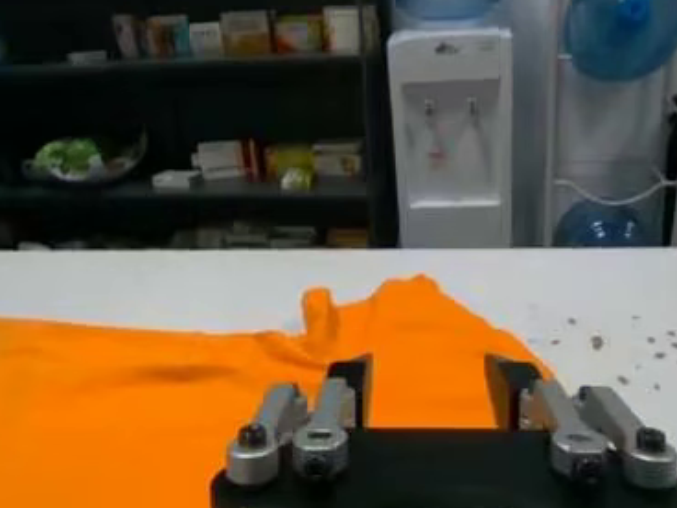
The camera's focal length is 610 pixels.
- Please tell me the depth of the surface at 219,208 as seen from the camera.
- 206.1 cm
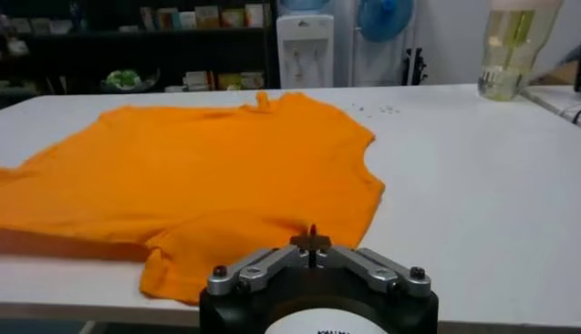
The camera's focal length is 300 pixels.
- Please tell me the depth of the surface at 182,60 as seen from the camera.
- 205.9 cm
